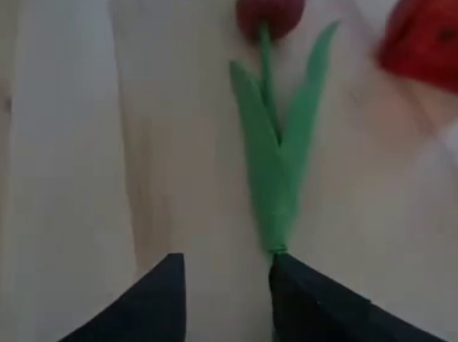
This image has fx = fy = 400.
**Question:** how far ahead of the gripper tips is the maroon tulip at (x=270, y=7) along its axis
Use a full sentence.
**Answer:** The maroon tulip at (x=270, y=7) lies ahead of the gripper tips, along the gripper axis, by 10.7 cm.

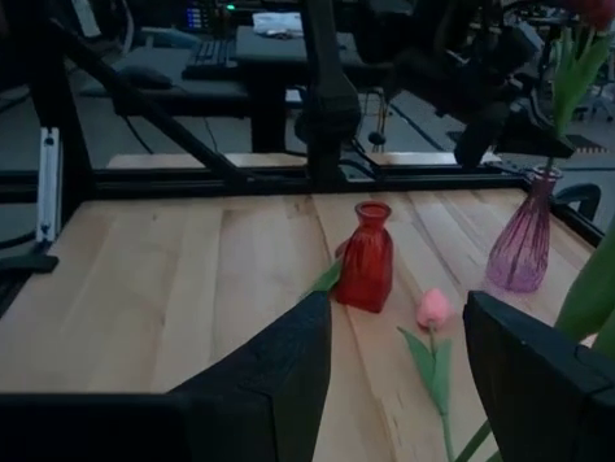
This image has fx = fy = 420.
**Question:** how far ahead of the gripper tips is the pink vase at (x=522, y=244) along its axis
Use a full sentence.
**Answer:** The pink vase at (x=522, y=244) lies ahead of the gripper tips, along the gripper axis, by 35.8 cm.

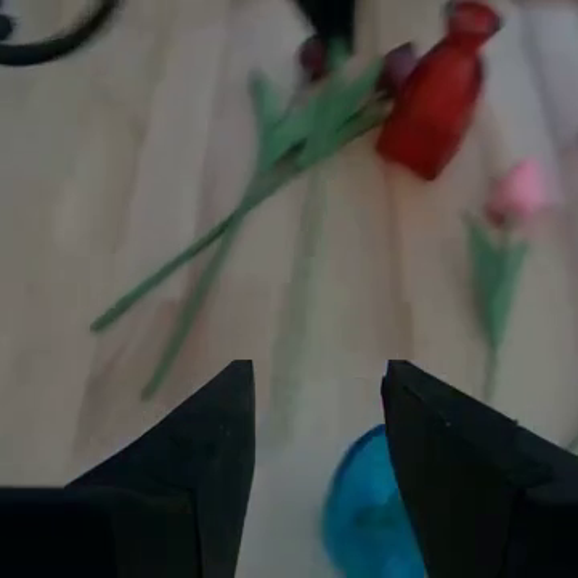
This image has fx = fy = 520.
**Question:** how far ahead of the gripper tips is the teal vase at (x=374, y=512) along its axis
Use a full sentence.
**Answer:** The teal vase at (x=374, y=512) lies ahead of the gripper tips, along the gripper axis, by 5.6 cm.

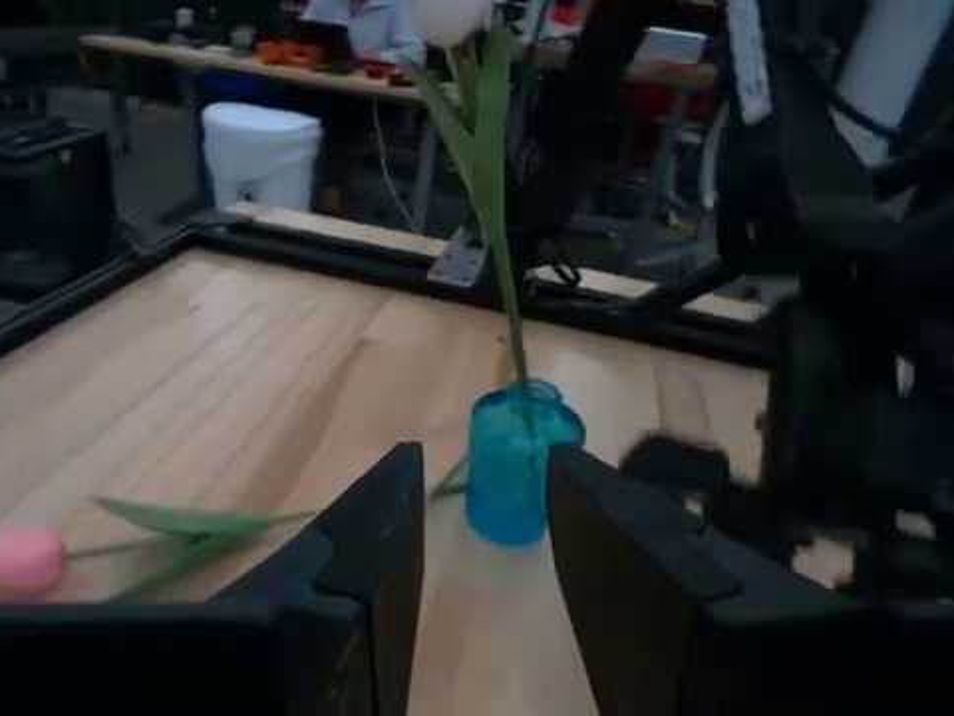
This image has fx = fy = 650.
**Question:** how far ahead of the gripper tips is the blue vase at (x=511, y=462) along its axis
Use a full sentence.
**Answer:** The blue vase at (x=511, y=462) lies ahead of the gripper tips, along the gripper axis, by 23.1 cm.

